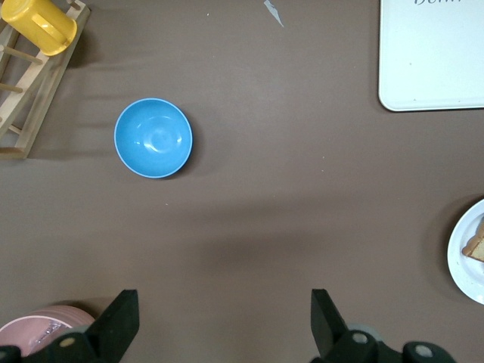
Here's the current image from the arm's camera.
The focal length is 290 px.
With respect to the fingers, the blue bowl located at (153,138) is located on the left.
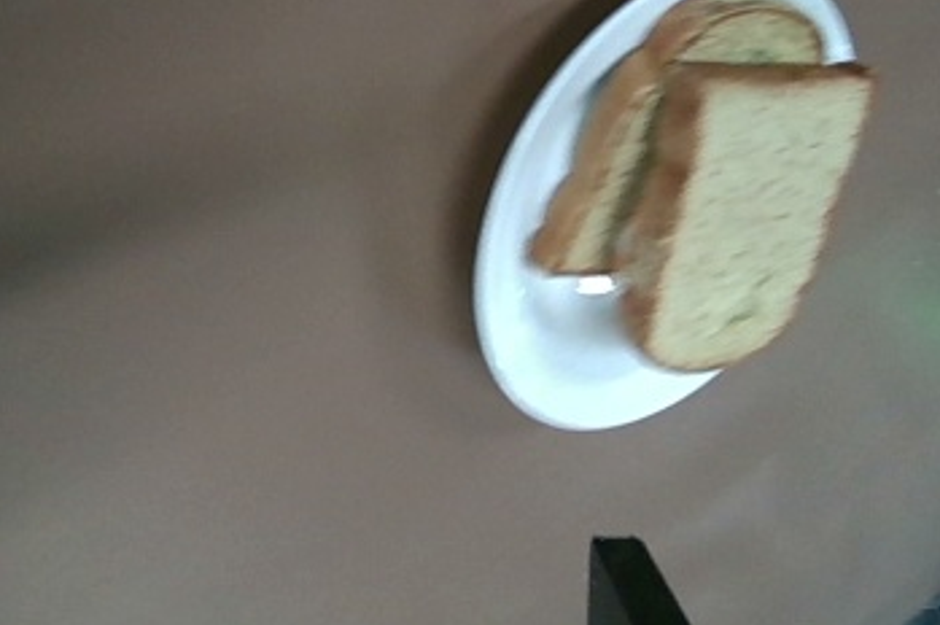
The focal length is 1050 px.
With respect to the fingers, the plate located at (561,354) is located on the right.
